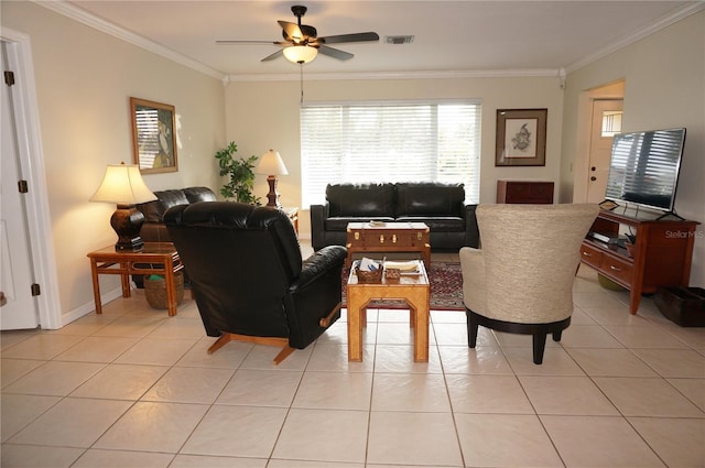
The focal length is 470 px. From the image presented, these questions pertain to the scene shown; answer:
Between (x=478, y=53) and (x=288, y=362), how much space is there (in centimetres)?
450

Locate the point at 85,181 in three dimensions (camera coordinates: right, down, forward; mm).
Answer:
(-2304, -456, 4031)

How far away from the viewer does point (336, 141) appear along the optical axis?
7.32 meters

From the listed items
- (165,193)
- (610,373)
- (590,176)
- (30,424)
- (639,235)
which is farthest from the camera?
(590,176)

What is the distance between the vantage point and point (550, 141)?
7082 mm

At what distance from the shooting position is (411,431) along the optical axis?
2.30 metres

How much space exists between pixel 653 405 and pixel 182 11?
446 centimetres

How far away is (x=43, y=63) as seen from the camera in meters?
3.55

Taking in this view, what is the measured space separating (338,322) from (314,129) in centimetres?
422

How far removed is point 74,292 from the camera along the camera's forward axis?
3.94 metres

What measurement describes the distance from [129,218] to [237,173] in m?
3.13

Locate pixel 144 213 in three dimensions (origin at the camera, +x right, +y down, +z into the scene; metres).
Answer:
(-2.01, -0.20, 4.52)

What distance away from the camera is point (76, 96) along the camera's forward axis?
12.9ft

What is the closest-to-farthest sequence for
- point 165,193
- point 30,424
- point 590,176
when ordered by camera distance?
1. point 30,424
2. point 165,193
3. point 590,176

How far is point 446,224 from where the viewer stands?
6.02 meters

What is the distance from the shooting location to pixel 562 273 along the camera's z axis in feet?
9.43

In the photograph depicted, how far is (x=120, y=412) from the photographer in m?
2.49

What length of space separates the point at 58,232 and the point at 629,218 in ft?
15.4

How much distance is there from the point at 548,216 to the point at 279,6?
278 cm

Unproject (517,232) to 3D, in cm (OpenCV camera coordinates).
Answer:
(97, -1, 276)

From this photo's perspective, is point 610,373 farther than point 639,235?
No

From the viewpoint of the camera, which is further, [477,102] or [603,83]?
[477,102]

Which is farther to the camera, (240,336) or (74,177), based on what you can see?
(74,177)
